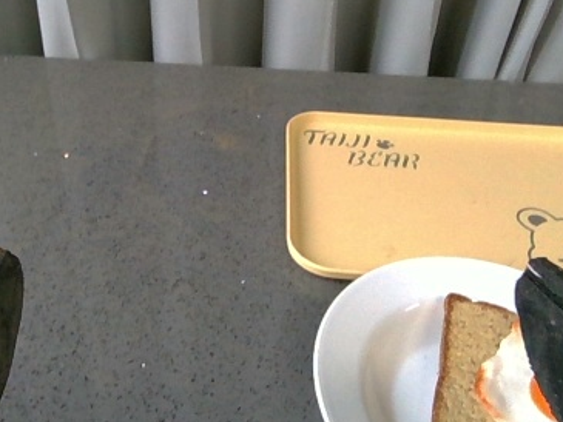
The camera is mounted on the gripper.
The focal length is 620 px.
* **Cam view up-or-down from the gripper axis for the egg slice:** Down
* **alignment offset from the gripper's centerline to the white plate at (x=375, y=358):** Right: 3.5 in, down: 8.7 in
* **the egg slice L-R distance from jaws:** Right: 5.8 in
* **the yellow tray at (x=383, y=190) lateral side relative to the gripper:** Right
* **fingers to the egg slice forward along the approach axis:** 5.3 in
* **the white plate approach depth from the jaw tips:** 6.8 in
